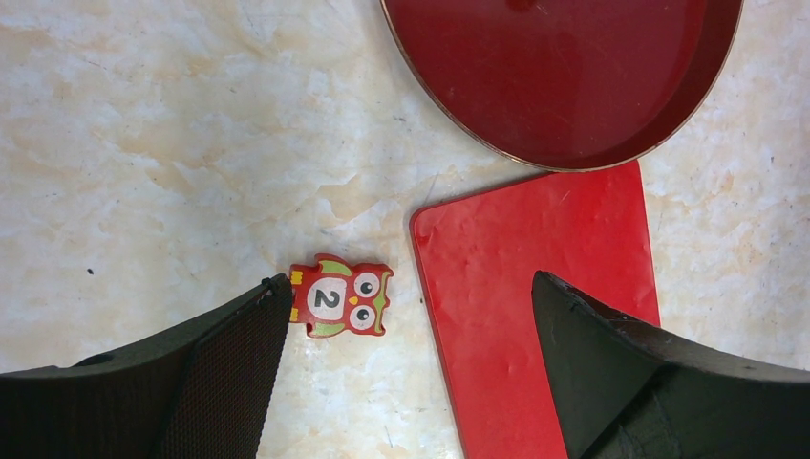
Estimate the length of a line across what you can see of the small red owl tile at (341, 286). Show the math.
Actual size ≈ 4.9 cm
Opposite edges: (341, 260), (341, 331)
Apparent size = 331 - 260 = 71 px
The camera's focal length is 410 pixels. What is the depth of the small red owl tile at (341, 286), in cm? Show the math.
Depth = focal length × actual size / apparent size = 410 × 4.9 / 71 = 28.3 cm
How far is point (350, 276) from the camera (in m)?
0.28
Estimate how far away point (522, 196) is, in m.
0.32
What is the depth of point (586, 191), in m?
0.33
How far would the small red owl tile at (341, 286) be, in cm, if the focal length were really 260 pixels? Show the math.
Depth = focal length × actual size / apparent size = 260 × 4.9 / 71 = 17.9 cm
